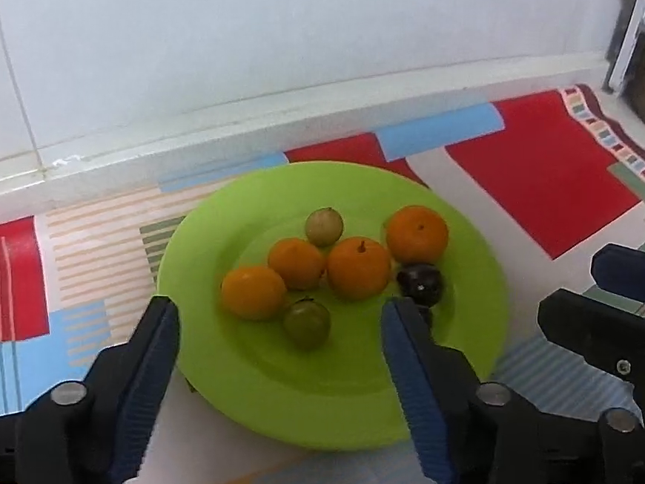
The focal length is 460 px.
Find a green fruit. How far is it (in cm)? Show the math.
Location: (305, 321)
Edge pixels: (290, 341), (324, 307)
Apparent size = √((324 - 290)² + (341 - 307)²) = 48 px
Physical size ≈ 2.6 cm
Distance from the camera = focal length · physical size / apparent size = 460 · 2.6 / 48 = 24.9 cm
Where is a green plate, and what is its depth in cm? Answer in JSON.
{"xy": [329, 399], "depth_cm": 22.4}
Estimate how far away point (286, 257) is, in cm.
27.2
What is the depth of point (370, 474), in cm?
19.9
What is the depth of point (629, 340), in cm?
9.5
